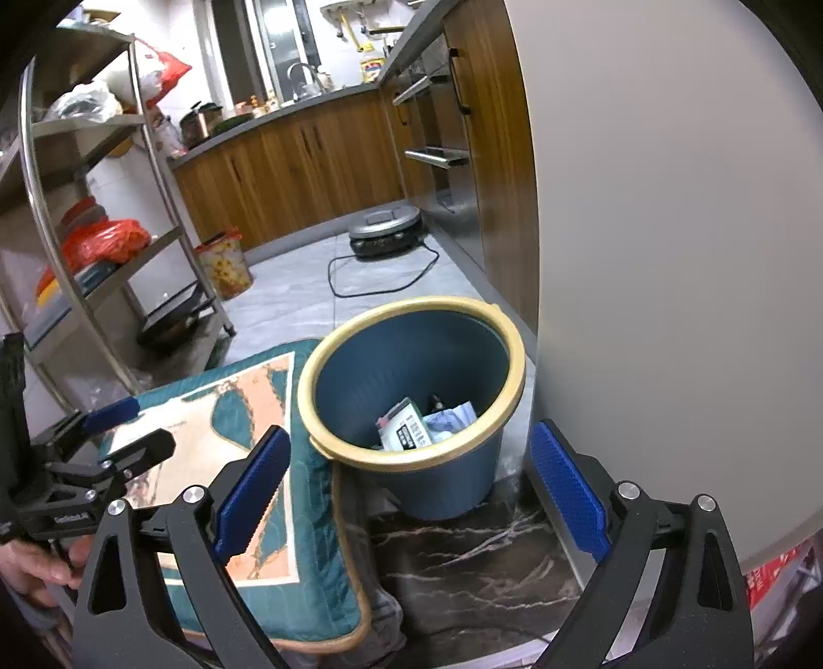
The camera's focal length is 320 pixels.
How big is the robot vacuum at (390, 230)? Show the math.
Actual span: about 31.6 cm
Opposite edges: (350, 241), (422, 223)
Span in pixels = sqrt((422 - 350)^2 + (241 - 223)^2) = 74 px
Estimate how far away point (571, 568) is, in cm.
32.6
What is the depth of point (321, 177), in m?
1.46
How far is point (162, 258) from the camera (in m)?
1.08
